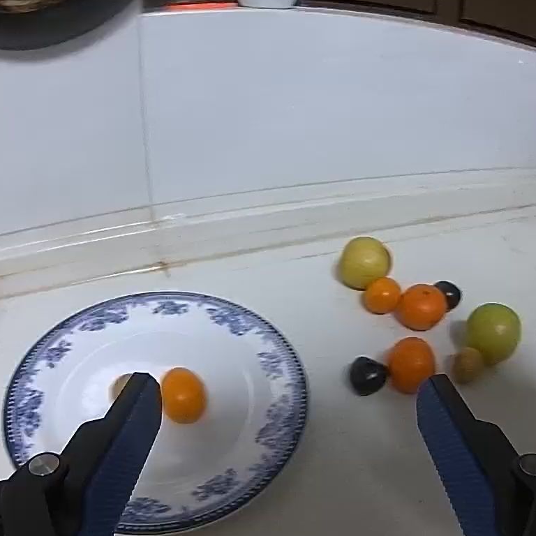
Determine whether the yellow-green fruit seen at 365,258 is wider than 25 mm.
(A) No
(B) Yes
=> B
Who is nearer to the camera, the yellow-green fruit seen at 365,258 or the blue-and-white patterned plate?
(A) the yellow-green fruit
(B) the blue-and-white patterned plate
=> B
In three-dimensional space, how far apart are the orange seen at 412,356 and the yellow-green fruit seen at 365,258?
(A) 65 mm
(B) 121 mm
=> B
